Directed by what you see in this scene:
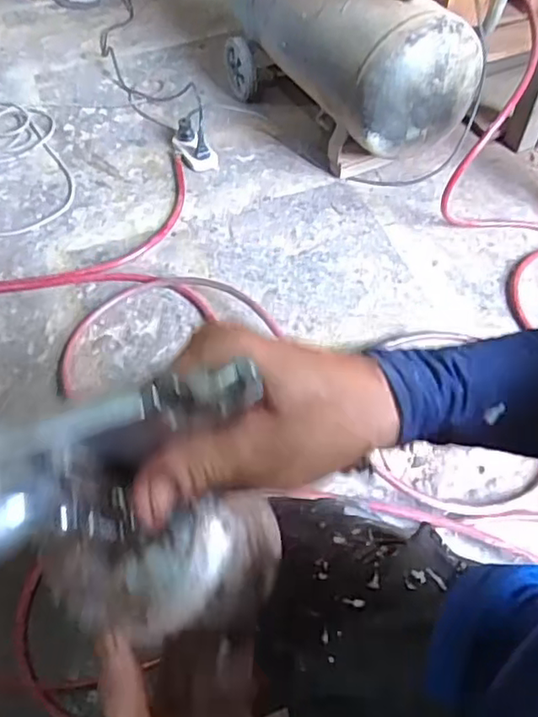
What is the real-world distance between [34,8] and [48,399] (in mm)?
1403

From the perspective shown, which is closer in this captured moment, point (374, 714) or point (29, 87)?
point (374, 714)

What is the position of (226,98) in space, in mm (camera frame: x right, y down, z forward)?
(-104, -637, 1431)

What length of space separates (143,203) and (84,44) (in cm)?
73.2

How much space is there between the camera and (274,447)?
26.3cm

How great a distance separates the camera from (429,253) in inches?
45.42

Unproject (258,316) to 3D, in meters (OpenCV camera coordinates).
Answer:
(-0.017, -0.075, 1.050)

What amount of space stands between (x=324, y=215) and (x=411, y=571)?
2.642ft

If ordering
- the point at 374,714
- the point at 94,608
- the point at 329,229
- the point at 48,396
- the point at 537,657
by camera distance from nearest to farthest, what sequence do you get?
the point at 94,608 < the point at 537,657 < the point at 374,714 < the point at 48,396 < the point at 329,229

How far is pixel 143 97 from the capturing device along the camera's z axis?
146.9 cm

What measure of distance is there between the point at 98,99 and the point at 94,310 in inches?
27.56

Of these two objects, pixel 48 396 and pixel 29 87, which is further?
pixel 29 87

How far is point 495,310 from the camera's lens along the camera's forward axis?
3.518ft

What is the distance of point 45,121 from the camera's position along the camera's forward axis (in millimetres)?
1433

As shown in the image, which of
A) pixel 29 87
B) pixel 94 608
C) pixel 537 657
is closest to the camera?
pixel 94 608

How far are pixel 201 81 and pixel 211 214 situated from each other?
476mm

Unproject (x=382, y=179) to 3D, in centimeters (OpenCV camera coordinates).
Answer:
(24.5, -38.8, 127.1)

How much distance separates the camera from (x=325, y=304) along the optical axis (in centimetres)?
108.1

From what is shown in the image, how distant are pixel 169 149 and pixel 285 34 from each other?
14.28 inches

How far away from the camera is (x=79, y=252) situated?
116.9 cm

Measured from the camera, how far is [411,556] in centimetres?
57.1

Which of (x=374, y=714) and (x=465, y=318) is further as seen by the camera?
(x=465, y=318)

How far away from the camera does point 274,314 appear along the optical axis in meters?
1.067
